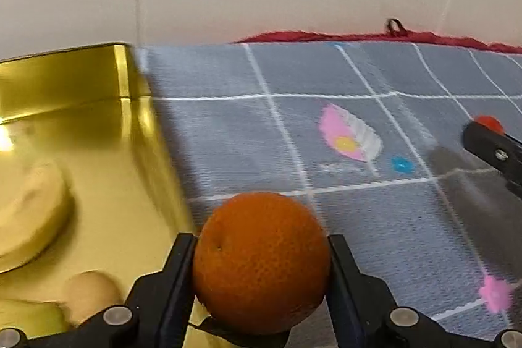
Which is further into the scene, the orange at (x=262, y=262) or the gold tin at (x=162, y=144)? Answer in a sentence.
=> Given the orange at (x=262, y=262) and the gold tin at (x=162, y=144), the farther one from the lens is the gold tin.
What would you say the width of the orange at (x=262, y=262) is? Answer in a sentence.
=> Width-wise, the orange at (x=262, y=262) comes in at 3.8 centimetres.
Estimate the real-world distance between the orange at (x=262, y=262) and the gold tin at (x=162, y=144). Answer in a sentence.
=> Going straight from the orange at (x=262, y=262) to the gold tin at (x=162, y=144) covers 11.4 centimetres.
